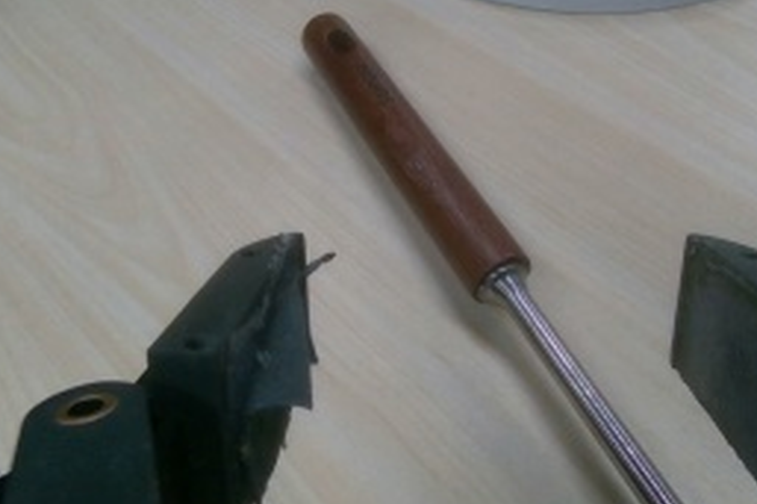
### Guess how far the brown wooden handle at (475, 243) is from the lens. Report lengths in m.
0.166

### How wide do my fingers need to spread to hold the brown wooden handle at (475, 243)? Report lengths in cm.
1.7

